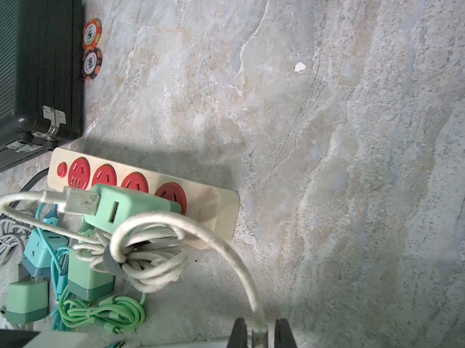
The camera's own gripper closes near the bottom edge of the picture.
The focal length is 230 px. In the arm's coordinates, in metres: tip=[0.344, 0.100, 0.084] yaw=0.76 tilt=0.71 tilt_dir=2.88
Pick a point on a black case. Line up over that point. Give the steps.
Black case: pixel (9, 67)
Spot straight below the gripper: (305, 289)
Error right in the picture ≈ -0.323 m
Error up in the picture ≈ 0.212 m
Picture right, in the arm's axes = (cos(yaw), sin(yaw)) = (cos(0.76), sin(0.76)) = (0.725, 0.689)
Picture up, in the arm's axes = (-sin(yaw), cos(yaw)) = (-0.689, 0.725)
Move = error right × picture right + error up × picture up = -0.323 × (0.725, 0.689) + 0.212 × (-0.689, 0.725) = (-0.380, -0.069) m
New position = tip + move = (0.344, 0.100) + (-0.380, -0.069) = (-0.036, 0.031) m
Length of the move = √((-0.380)² + (-0.069)²) = 0.386 m
Lined up to begin with (within 0.02 m)? 0.386 ≥ 0.02, so no
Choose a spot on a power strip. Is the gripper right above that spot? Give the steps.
Power strip: pixel (210, 205)
Spot straight below the gripper: (305, 289)
Error right in the picture ≈ -0.064 m
Error up in the picture ≈ 0.057 m
Picture right, in the arm's axes = (cos(yaw), sin(yaw)) = (cos(0.76), sin(0.76)) = (0.725, 0.689)
Picture up, in the arm's axes = (-sin(yaw), cos(yaw)) = (-0.689, 0.725)
Move = error right × picture right + error up × picture up = -0.064 × (0.725, 0.689) + 0.057 × (-0.689, 0.725) = (-0.086, -0.003) m
New position = tip + move = (0.344, 0.100) + (-0.086, -0.003) = (0.258, 0.097) m
Length of the move = √((-0.086)² + (-0.003)²) = 0.086 m
Lined up (within 0.02 m)? 0.086 ≥ 0.02, so no
